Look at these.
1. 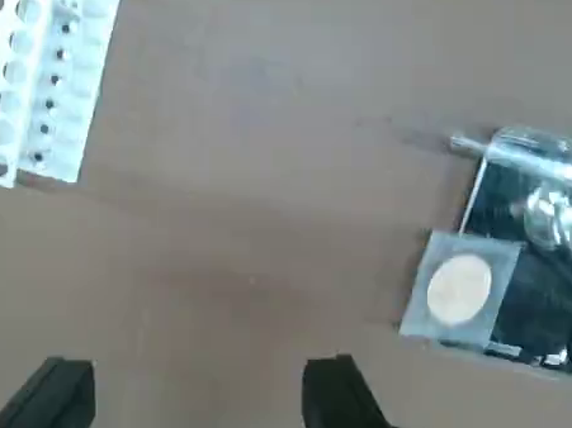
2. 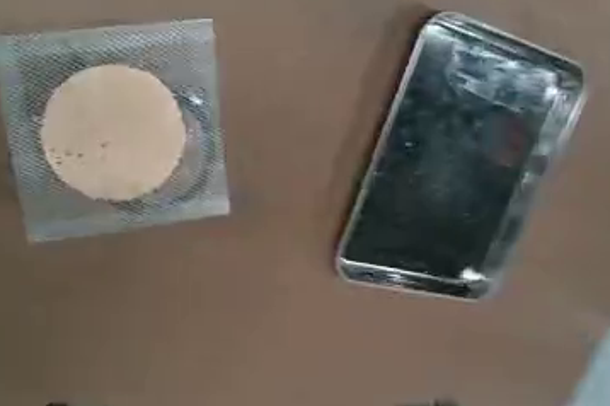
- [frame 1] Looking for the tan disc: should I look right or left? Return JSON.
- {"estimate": "right"}
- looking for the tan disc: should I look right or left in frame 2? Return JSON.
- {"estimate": "left"}
